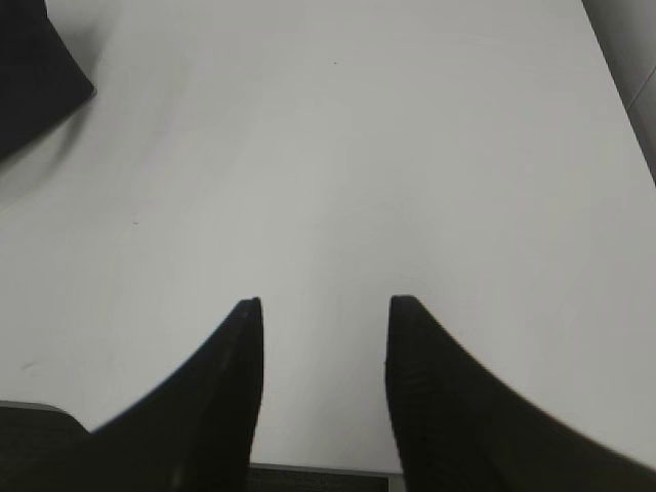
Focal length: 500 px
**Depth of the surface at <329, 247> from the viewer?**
39.3 cm

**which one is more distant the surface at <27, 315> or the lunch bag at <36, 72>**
The lunch bag at <36, 72>

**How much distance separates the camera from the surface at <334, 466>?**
30.5 cm

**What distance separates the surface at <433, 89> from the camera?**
50.1 cm

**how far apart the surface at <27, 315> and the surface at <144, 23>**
33.7 cm

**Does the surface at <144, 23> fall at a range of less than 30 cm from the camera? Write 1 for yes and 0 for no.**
0

